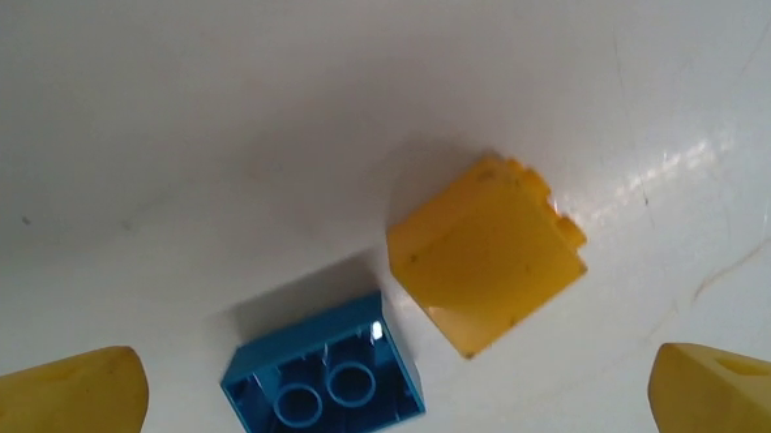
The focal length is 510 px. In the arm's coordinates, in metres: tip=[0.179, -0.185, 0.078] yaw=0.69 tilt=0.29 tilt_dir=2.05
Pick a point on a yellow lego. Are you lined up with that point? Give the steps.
Yellow lego: at (484, 253)
Spot straight below the gripper: (382, 263)
Gap right in the image ≈ 0.024 m
Gap up in the image ≈ 0.012 m
Image right, in the arm's axes = (cos(yaw), sin(yaw)) = (cos(0.69), sin(0.69)) = (0.771, 0.637)
Image up, in the arm's axes = (-sin(yaw), cos(yaw)) = (-0.637, 0.771)
Move = gap right × image right + gap up × image up = 0.024 × (0.771, 0.637) + 0.012 × (-0.637, 0.771) = (0.011, 0.025) m
Target = tip + move = (0.179, -0.185) + (0.011, 0.025) = (0.190, -0.160) m
Length of the move = √(0.011² + 0.025²) = 0.027 m
Lined up (within 0.02 m)? 0.027 ≥ 0.02, so no
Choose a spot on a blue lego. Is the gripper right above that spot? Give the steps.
Blue lego: at (330, 378)
Spot straight below the gripper: (382, 263)
Gap right in the image ≈ -0.015 m
Gap up in the image ≈ -0.026 m
Image right, in the arm's axes = (cos(yaw), sin(yaw)) = (cos(0.69), sin(0.69)) = (0.771, 0.637)
Image up, in the arm's axes = (-sin(yaw), cos(yaw)) = (-0.637, 0.771)
Move = gap right × image right + gap up × image up = -0.015 × (0.771, 0.637) + (-0.026) × (-0.637, 0.771) = (0.005, -0.030) m
Target = tip + move = (0.179, -0.185) + (0.005, -0.030) = (0.184, -0.215) m
Length of the move = √(0.005² + (-0.030)²) = 0.030 m
Lined up (within 0.02 m)? 0.030 ≥ 0.02, so no
